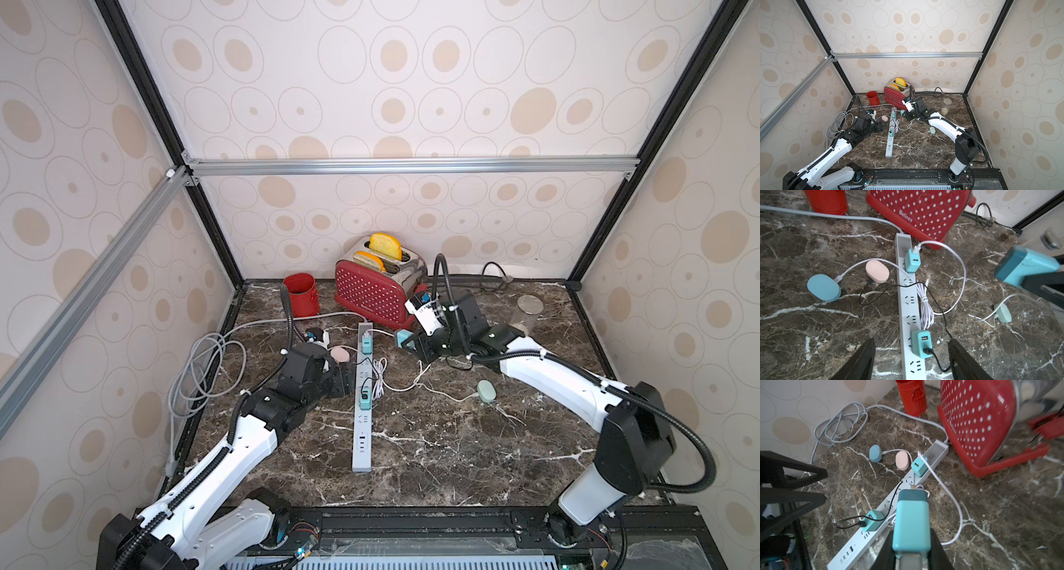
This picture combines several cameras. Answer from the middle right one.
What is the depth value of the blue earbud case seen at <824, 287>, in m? 0.212 m.
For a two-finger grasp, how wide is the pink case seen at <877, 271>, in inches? Just about 1.7 in.
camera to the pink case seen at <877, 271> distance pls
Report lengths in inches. It's roughly 10.1 in from the lens.
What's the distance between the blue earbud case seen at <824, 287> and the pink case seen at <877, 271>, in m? Around 0.108 m, point to point.
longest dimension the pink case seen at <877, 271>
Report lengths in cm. Somewhere around 6.2 cm.
